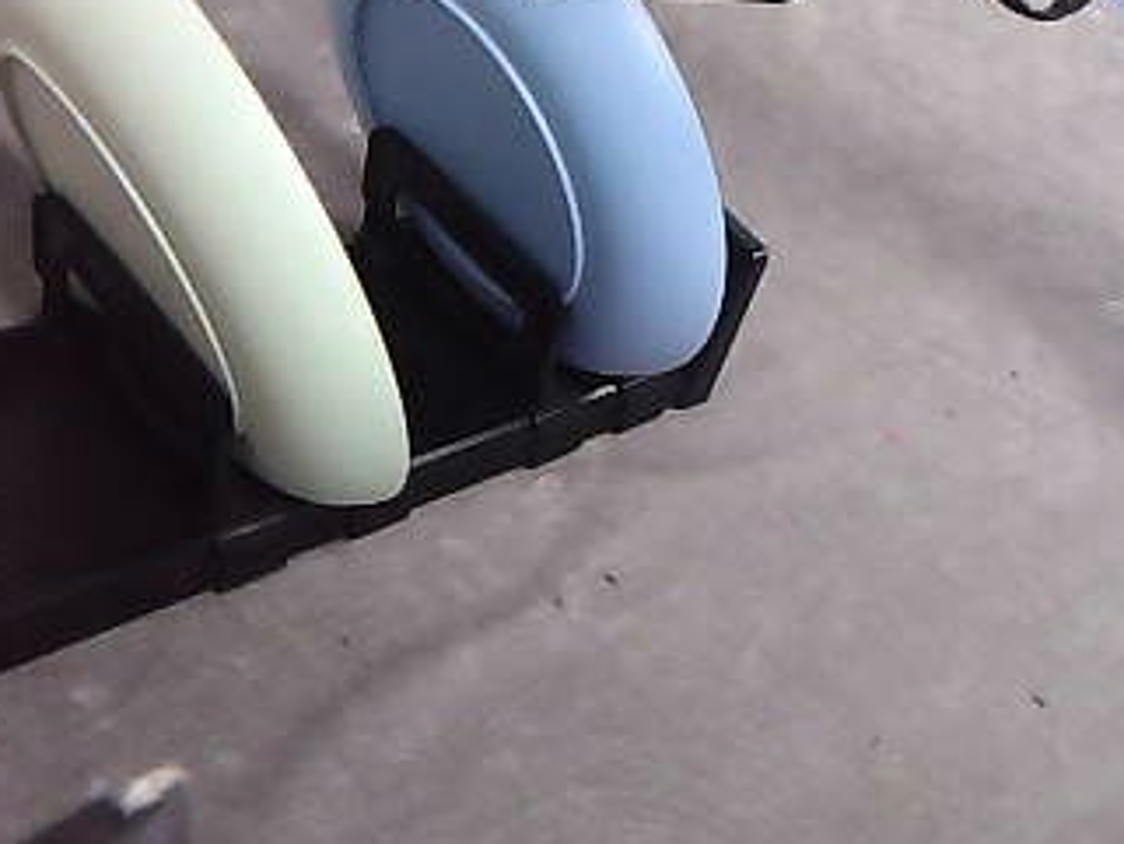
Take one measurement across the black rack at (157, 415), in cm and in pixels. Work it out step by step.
Physical size ~ 12.3 cm
Opposite edges: (76, 211), (226, 588)
Apparent size = sqrt((226 - 76)**2 + (588 - 211)**2) = 406 px
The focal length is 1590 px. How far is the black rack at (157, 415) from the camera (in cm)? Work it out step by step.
Distance = focal length * physical size / apparent size = 1590 * 12.3 / 406 = 48.2 cm
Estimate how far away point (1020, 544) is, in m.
0.654
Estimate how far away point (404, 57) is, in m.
0.531
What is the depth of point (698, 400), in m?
0.644
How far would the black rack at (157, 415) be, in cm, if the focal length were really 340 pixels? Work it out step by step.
Distance = focal length * physical size / apparent size = 340 * 12.3 / 406 = 10.3 cm
